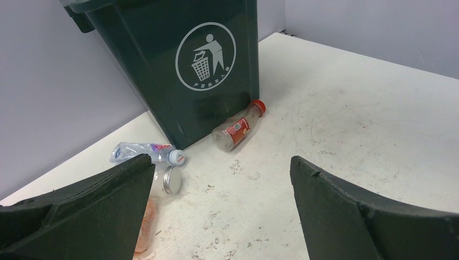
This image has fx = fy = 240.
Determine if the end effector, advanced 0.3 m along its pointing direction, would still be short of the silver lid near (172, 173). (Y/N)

N

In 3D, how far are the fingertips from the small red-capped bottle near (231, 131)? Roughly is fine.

34 cm

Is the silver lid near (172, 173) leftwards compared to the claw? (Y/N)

Y

